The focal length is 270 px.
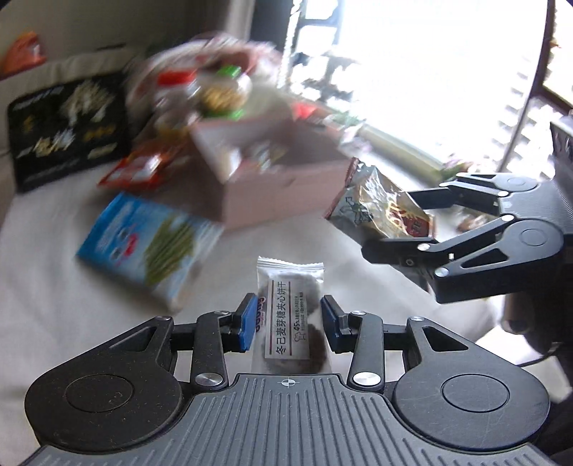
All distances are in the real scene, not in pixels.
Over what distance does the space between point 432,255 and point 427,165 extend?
83.99 inches

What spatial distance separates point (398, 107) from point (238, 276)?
2.601 m

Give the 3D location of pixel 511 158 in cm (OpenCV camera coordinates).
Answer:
(167.1, -58.3, 141.5)

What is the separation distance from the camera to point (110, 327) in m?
0.185

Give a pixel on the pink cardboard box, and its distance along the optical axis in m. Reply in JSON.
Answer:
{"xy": [271, 186], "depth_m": 0.289}

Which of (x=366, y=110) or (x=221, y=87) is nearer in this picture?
(x=221, y=87)

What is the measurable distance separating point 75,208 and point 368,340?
1.270ft

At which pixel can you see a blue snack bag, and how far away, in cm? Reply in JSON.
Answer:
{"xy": [150, 247], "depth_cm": 22.8}

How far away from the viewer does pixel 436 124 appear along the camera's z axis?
2.054 m

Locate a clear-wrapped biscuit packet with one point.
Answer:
(290, 315)

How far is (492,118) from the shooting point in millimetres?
1703

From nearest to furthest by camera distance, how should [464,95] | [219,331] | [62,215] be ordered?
[219,331] → [62,215] → [464,95]

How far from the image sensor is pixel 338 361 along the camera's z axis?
0.201 m

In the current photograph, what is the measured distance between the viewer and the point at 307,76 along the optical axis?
244.3 centimetres

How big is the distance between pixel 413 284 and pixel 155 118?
506mm

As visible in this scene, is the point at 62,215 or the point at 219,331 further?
the point at 62,215

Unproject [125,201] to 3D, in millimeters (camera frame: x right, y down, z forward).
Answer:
(-179, -39, 257)

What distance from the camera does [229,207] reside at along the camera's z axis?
278 millimetres

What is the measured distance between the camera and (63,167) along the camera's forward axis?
1.040 ft

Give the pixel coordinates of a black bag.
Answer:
(67, 129)

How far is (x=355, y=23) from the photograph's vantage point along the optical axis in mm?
2091
